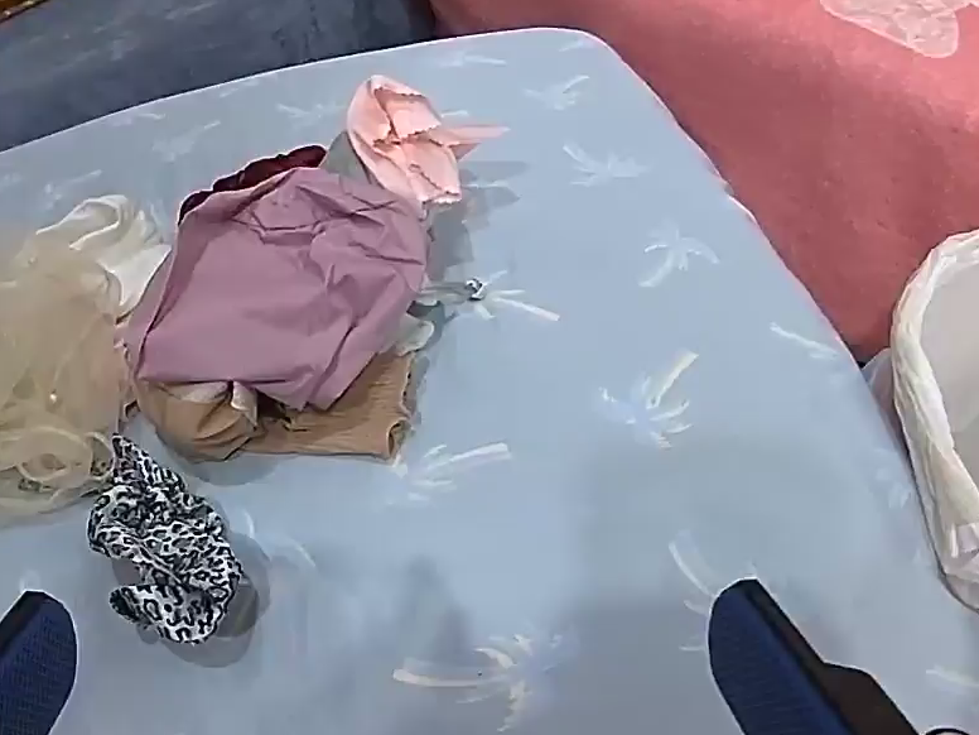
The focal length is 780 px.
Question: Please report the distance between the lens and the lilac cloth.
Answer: 28.7 centimeters.

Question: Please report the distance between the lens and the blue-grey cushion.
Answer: 77.0 centimeters.

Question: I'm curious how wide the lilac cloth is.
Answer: 9.4 centimeters.

